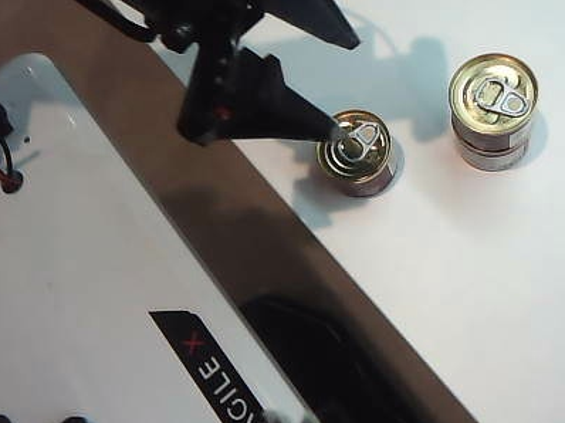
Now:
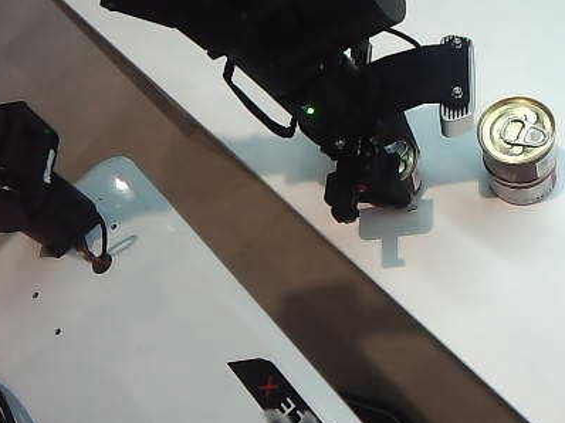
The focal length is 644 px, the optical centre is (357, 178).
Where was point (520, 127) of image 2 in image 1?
[498, 90]
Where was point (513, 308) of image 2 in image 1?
[464, 285]
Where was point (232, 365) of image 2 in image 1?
[153, 315]
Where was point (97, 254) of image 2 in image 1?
[5, 171]
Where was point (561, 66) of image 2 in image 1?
[551, 10]
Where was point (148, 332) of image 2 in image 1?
[61, 268]
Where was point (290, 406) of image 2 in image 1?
[214, 366]
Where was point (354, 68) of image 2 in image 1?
moved
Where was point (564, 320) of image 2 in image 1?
[516, 303]
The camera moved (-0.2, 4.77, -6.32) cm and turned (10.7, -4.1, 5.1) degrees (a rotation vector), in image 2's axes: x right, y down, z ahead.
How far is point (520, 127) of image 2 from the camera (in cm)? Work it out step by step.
Same point in image 1: (498, 90)
Lens distortion: small
Corrected for the turn = (498, 90) rotated by (-10.7, 4.1, -5.1) degrees = (542, 196)
Disparity in y = 196 − 127 = 69 px
Pixels from centre = 196 − 178 = 18 px
Depth = (focal length × move down − pixels from centre × move ahead) / disparity = (644 × 4.77 − 18 × (-6.32)) / 69 = (3071.88 − (-113.76)) / 69 = 3185.64 / 69 = 46.2 cm
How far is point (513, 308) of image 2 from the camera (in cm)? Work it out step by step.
Same point in image 1: (464, 285)
Lens distortion: small
Corrected for the turn = (464, 285) rotated by (-10.7, 4.1, -5.1) degrees = (534, 404)
Disparity in y = 404 − 308 = 96 px
Pixels from centre = 404 − 178 = 226 px
Depth = (focal length × move down − pixels from centre × move ahead) / disparity = (644 × 4.77 − 226 × (-6.32)) / 96 = (3071.88 − (-1428.32)) / 96 = 4500.2 / 96 = 46.9 cm
